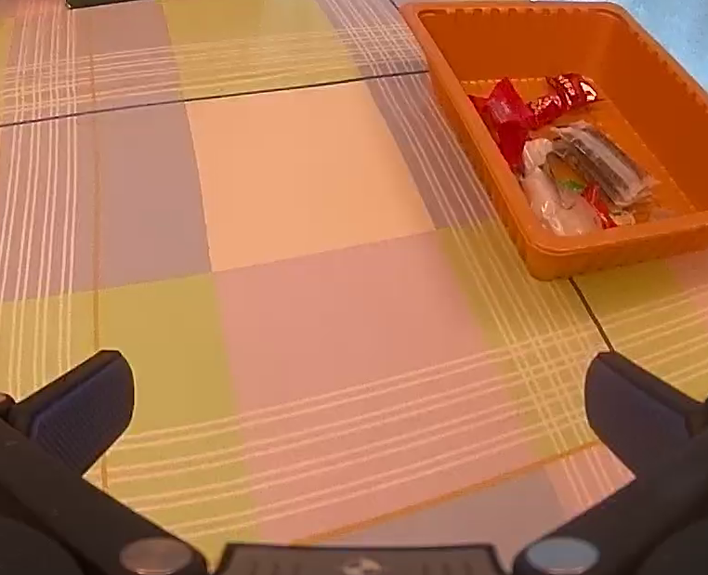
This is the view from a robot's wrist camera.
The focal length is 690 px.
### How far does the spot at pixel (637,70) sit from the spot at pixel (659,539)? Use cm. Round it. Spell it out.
fifty-five centimetres

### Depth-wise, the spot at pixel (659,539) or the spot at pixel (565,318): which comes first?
the spot at pixel (659,539)

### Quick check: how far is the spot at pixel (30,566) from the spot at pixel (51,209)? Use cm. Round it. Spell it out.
forty-two centimetres

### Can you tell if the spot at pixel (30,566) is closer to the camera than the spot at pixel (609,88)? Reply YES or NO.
YES

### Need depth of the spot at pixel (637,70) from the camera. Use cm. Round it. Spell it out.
fifty-three centimetres

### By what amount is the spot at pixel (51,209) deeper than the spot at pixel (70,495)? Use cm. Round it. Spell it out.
thirty-six centimetres

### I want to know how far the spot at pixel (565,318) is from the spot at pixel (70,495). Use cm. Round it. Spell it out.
thirty-eight centimetres

